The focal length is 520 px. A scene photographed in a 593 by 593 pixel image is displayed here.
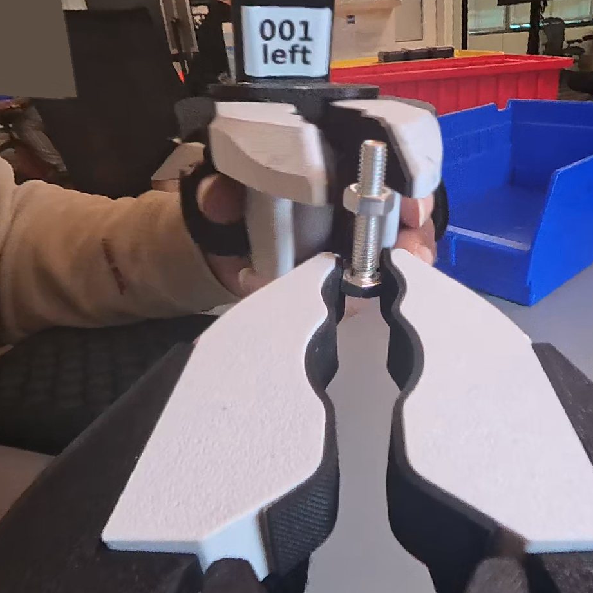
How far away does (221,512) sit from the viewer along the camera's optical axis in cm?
6.9

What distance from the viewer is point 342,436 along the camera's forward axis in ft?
0.888

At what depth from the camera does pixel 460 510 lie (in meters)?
0.065

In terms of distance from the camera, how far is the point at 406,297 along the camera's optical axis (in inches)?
4.18

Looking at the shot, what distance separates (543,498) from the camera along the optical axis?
0.065 metres

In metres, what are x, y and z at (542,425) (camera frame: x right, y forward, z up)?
(0.038, 0.074, -0.020)

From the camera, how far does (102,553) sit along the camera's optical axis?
0.218 feet

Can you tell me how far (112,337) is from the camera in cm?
36.1

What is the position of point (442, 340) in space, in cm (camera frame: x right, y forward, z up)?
(2.8, 9.3, -0.8)

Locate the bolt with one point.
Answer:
[367, 241]

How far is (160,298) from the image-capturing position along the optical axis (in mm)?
350
